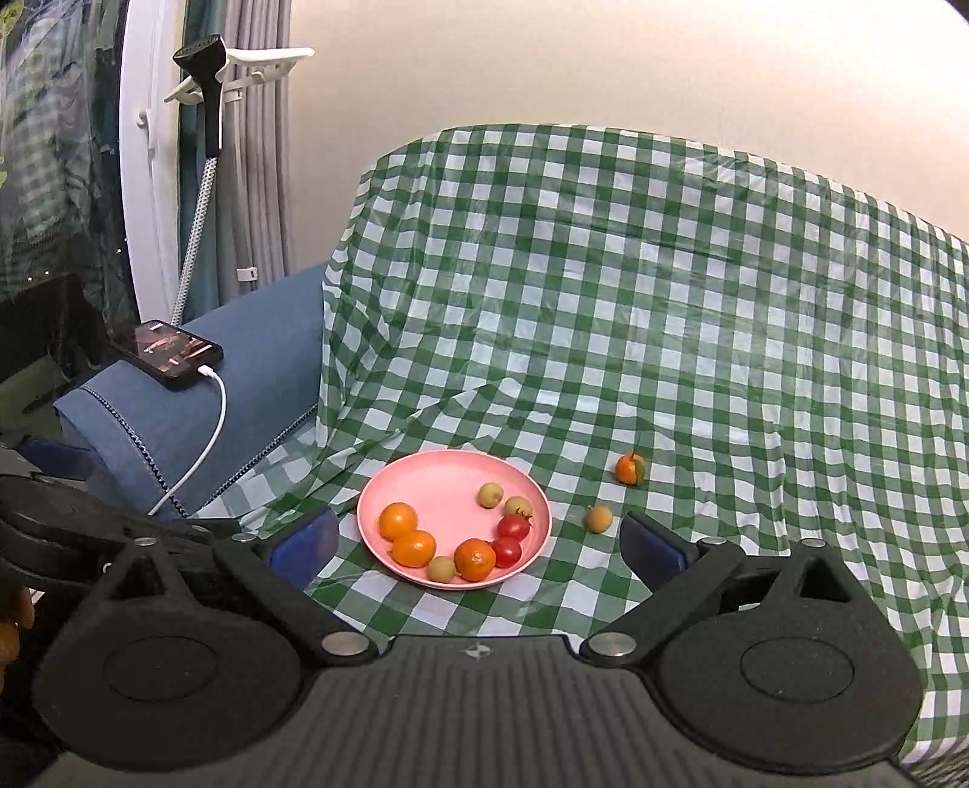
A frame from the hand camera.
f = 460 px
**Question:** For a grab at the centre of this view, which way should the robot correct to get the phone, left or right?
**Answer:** left

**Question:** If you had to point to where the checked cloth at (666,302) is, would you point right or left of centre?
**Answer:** right

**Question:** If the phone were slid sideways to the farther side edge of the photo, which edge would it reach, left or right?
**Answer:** right

